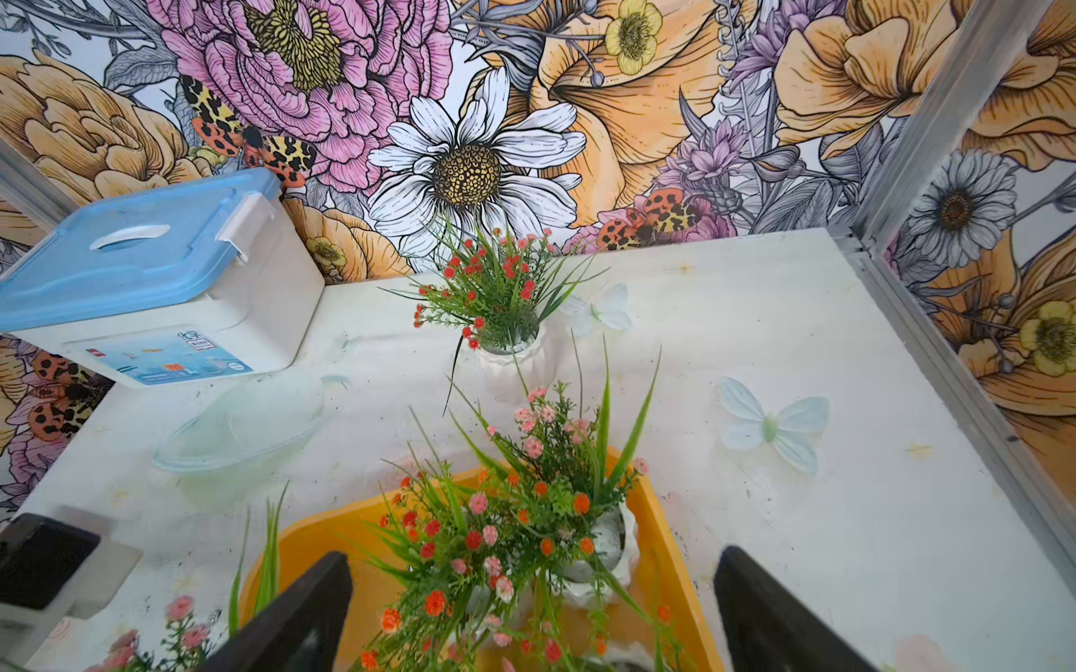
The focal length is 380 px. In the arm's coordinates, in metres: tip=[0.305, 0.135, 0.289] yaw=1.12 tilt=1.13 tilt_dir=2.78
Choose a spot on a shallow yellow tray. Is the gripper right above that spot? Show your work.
Shallow yellow tray: at (663, 584)
Going straight down, the gripper lands at: (587, 634)
Gap right in the picture ≈ 0.060 m
Gap up in the picture ≈ 0.027 m
Picture right, in the arm's axes = (cos(yaw), sin(yaw)) = (cos(1.12), sin(1.12)) = (0.436, 0.900)
Picture up, in the arm's axes = (-sin(yaw), cos(yaw)) = (-0.900, 0.436)
Move = gap right · picture right + gap up · picture up = 0.060 · (0.436, 0.900) + 0.027 · (-0.900, 0.436) = (0.002, 0.066) m
Target = tip + move = (0.305, 0.135) + (0.002, 0.066) = (0.307, 0.201) m
Length of the move = √(0.002² + 0.066²) = 0.066 m
Lined up (within 0.02 m)? 0.066 ≥ 0.02, so no
